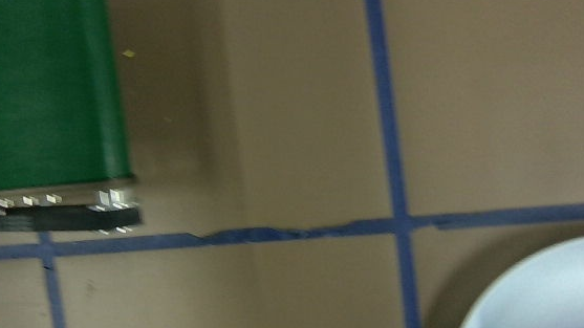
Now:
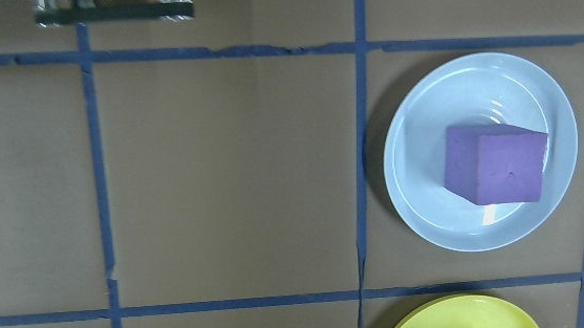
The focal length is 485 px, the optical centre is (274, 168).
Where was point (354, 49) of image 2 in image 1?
[393, 228]
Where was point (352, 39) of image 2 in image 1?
[389, 214]
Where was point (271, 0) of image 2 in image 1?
[269, 169]
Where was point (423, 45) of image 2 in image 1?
[500, 218]
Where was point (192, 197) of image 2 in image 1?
out of view
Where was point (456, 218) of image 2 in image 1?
out of view
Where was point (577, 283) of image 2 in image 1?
out of view
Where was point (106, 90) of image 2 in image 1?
[72, 290]
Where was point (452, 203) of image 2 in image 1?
out of view
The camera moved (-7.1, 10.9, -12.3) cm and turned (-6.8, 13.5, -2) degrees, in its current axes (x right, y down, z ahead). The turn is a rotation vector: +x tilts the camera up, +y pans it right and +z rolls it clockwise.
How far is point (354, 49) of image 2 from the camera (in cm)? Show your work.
Match in image 1: (393, 228)
Lens distortion: small
Corrected for the turn = (393, 228) rotated by (6.8, -13.5, 2) degrees = (275, 171)
Disparity in y = 171 - 49 = 122 px
Pixels from centre = 171 - 168 = 3 px
Depth = (focal length * move down - pixels from centre * move ahead) / disparity = (485 * 10.9 - 3 * (-12.3)) / 122 = (5286.5 - (-36.9)) / 122 = 5323.4 / 122 = 43.6 cm
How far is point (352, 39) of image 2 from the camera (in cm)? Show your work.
Match in image 1: (389, 214)
Lens distortion: small
Corrected for the turn = (389, 214) rotated by (6.8, -13.5, 2) degrees = (272, 157)
Disparity in y = 157 - 39 = 118 px
Pixels from centre = 157 - 168 = -11 px
Depth = (focal length * move down - pixels from centre * move ahead) / disparity = (485 * 10.9 - (-11) * (-12.3)) / 118 = (5286.5 - 135.3) / 118 = 5151.2 / 118 = 43.7 cm
